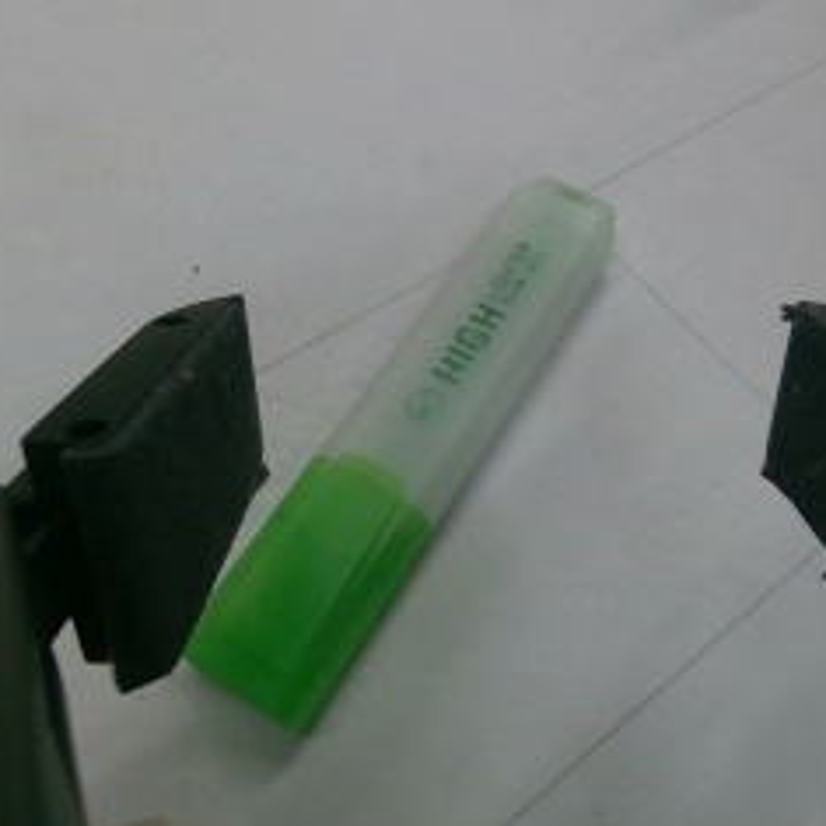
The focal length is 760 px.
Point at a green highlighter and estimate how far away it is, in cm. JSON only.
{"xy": [302, 596], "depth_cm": 12.1}
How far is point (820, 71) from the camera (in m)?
0.205
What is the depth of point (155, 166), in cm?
17.9
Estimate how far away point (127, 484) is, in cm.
7.5
